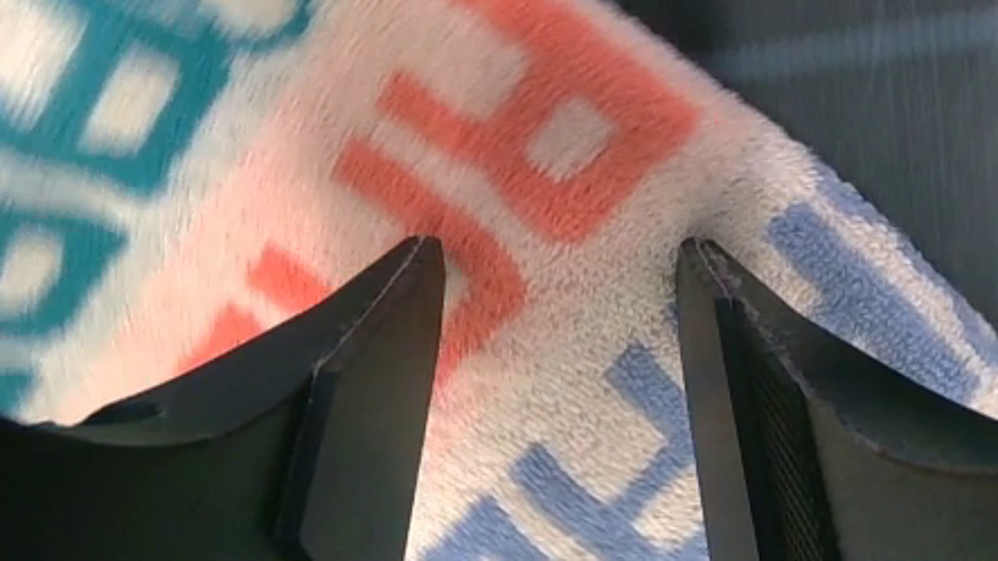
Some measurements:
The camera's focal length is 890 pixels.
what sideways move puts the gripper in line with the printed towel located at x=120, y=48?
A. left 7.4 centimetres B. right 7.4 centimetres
A
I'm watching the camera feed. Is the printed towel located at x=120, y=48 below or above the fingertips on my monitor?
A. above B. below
A
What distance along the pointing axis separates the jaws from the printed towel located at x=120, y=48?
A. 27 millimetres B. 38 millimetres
A
